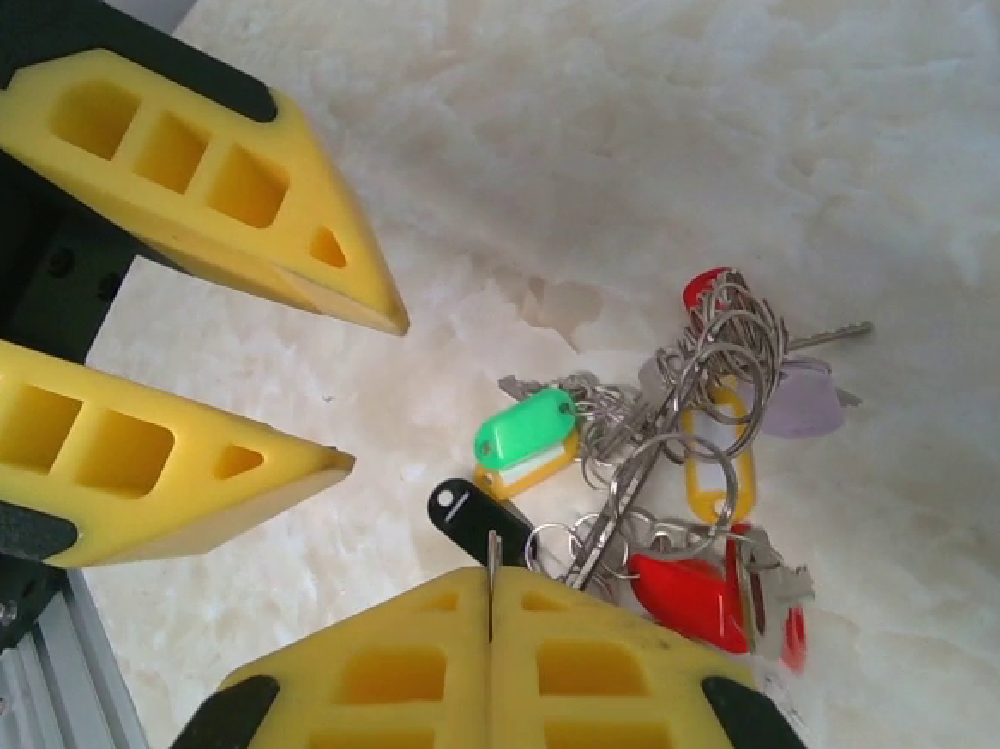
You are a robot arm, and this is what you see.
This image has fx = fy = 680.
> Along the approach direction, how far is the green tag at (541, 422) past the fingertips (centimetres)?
It's 14.0 centimetres.
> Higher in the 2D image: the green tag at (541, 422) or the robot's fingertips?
In the 2D image, the green tag at (541, 422) appears higher than the robot's fingertips.
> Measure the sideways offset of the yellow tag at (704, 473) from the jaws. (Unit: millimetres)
Estimate: 73 millimetres right.
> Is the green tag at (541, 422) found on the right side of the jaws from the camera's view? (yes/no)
Yes.
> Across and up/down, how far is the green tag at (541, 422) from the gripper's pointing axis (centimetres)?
Move 1.9 centimetres right and 5.8 centimetres down.
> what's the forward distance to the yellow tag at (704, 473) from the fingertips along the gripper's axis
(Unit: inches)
Close to 4.7 inches.
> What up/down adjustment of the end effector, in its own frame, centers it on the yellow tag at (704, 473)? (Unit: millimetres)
The gripper should go 67 millimetres down.
